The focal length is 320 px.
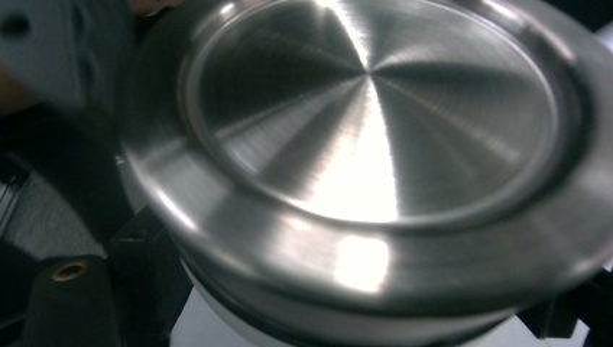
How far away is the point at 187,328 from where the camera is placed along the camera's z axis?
0.608 ft

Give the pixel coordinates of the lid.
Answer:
[376,123]

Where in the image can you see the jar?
(369,162)
